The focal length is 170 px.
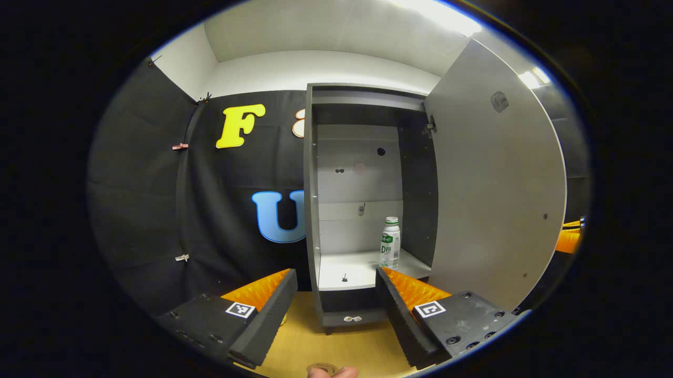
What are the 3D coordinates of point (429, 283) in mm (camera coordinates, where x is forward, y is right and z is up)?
(389, 298, -331)

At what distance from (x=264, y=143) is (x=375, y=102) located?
0.64 meters

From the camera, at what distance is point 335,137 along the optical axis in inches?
26.82

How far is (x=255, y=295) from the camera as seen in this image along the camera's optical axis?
0.09 m

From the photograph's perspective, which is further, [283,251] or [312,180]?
[283,251]

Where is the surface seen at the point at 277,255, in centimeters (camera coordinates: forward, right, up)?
(78.8, -29.6, -38.5)

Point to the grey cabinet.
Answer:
[315,189]

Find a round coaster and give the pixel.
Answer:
(324, 366)

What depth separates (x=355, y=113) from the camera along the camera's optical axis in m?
0.52

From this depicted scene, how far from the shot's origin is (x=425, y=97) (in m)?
0.41

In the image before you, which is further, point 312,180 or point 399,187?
point 399,187

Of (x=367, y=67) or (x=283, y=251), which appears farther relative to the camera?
(x=367, y=67)

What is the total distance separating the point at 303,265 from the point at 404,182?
0.68 meters

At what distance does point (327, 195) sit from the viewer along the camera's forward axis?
0.67m

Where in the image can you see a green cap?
(392, 221)

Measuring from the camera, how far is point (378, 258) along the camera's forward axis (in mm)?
568

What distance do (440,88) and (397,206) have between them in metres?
0.55

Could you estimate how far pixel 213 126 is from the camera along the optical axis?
0.76 m

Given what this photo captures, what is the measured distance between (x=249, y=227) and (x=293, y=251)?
269 mm

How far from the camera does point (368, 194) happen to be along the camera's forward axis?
0.68 meters
